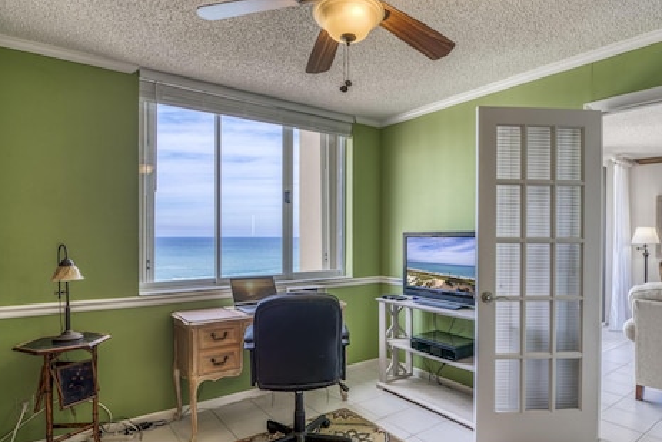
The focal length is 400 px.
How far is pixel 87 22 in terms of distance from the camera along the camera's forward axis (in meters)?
2.31

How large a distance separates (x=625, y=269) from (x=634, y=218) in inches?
32.6

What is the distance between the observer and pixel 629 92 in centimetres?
243

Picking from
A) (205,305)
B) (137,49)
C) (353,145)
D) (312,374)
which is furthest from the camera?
(353,145)

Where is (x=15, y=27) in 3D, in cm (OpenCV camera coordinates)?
(-179, -109, 239)

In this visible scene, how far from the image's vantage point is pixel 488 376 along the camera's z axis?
2.38m

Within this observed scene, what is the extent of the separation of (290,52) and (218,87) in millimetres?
851

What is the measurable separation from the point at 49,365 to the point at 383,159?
3.24 meters

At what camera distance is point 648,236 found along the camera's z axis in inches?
206

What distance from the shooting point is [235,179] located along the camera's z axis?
341 centimetres

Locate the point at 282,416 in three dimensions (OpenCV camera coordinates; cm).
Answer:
(-35, 143, 291)

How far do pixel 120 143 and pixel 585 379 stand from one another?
133 inches

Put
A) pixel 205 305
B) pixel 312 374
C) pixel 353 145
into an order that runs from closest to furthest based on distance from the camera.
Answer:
pixel 312 374 < pixel 205 305 < pixel 353 145

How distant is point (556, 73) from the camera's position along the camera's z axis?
2805 mm

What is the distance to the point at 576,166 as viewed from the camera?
2.43 metres

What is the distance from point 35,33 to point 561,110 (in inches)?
123

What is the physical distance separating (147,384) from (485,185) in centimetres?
264

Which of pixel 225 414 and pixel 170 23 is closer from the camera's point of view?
pixel 170 23

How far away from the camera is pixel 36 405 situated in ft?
7.99

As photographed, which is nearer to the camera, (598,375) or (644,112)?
(598,375)

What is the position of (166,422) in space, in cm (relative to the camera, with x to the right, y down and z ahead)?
(-116, 143, 284)

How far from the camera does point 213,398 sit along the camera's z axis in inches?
122
